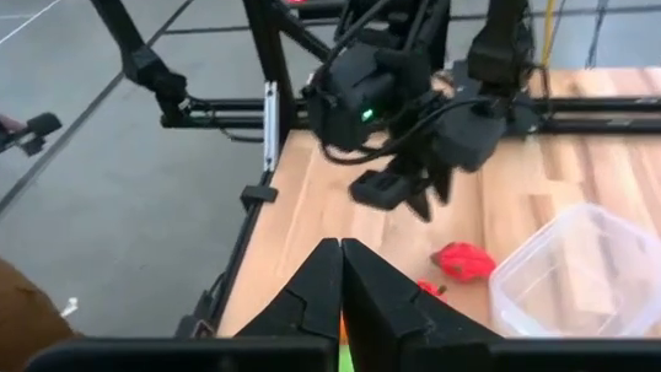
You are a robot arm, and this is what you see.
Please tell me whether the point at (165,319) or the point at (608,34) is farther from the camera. The point at (608,34)
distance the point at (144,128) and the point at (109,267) Roughly 3.3 feet
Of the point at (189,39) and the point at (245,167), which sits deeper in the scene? The point at (189,39)
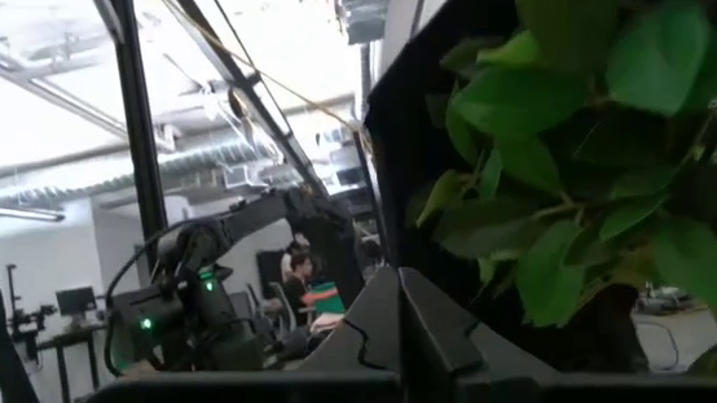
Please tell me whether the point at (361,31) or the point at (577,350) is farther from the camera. The point at (361,31)
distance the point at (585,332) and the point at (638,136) Roughly 0.6 feet
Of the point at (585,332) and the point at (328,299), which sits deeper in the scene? The point at (328,299)
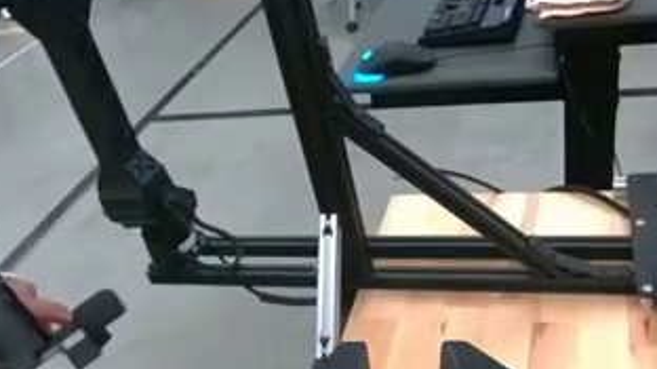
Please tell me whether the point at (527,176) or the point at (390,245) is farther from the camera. The point at (527,176)
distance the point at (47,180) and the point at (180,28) Roughly 6.6 feet
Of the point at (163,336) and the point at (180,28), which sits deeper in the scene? The point at (180,28)
